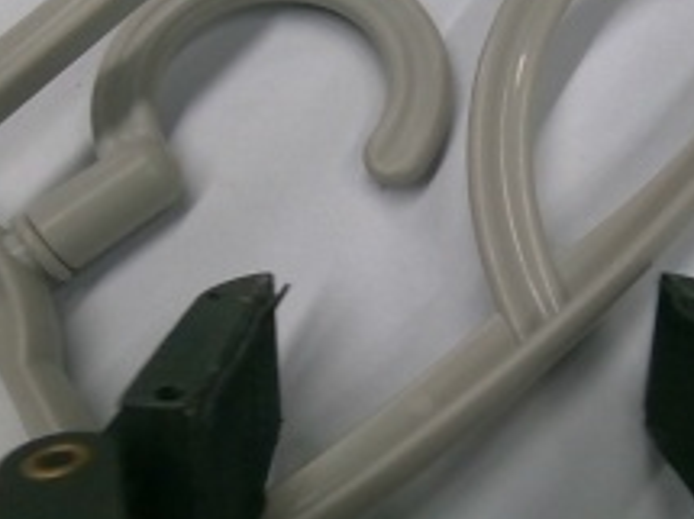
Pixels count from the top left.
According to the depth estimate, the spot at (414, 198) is 12 cm from the camera.
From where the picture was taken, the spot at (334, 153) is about 13 cm away.
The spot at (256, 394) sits 8 cm from the camera.
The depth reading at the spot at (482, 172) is 11 cm.
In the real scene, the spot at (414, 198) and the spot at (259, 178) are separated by 3 cm, point to point.
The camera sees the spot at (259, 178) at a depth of 13 cm.
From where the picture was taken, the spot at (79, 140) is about 13 cm away.
